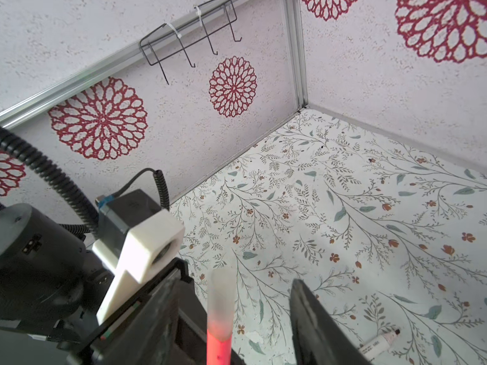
> Which way is the white marker at (380,344) from the fingertips, left or right, and how far?
Right by 207 millimeters.
> Let me know the depth of the white marker at (380,344).
296 millimeters.
